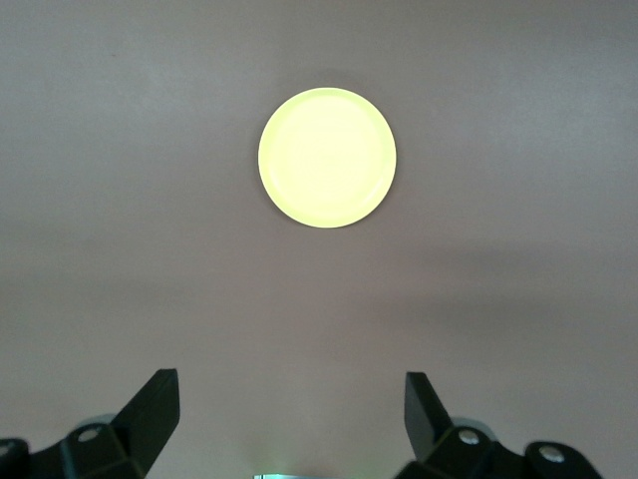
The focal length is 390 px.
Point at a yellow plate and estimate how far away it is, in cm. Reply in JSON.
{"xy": [326, 145], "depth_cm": 52.4}
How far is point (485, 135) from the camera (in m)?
0.52
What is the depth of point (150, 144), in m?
0.53
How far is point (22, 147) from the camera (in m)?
0.54
